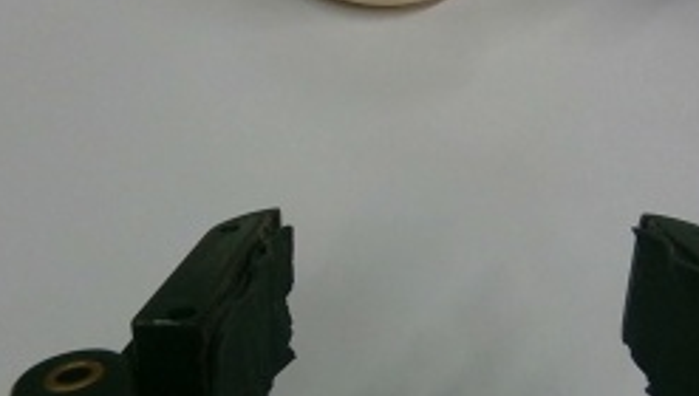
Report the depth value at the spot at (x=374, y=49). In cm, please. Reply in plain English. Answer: The depth of the spot at (x=374, y=49) is 27.2 cm.
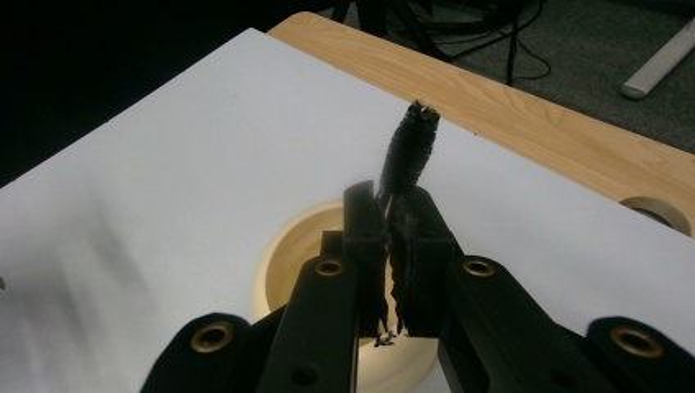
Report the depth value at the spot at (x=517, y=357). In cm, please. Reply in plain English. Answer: The depth of the spot at (x=517, y=357) is 5.0 cm.
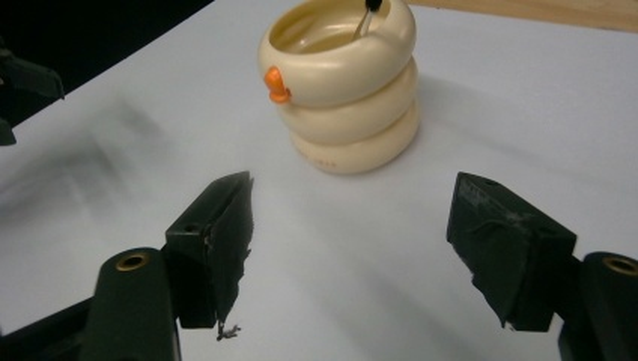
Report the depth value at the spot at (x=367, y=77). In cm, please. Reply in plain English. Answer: The depth of the spot at (x=367, y=77) is 18.1 cm.
